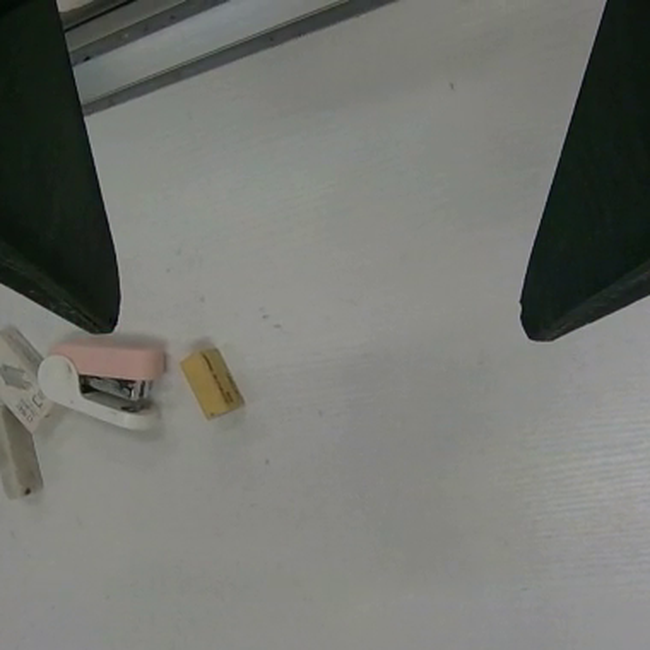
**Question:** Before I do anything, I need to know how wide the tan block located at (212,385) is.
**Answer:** ~2.0cm

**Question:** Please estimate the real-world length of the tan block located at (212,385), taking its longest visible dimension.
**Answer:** ~3.4cm

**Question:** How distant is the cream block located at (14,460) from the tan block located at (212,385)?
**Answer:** ~13.8cm

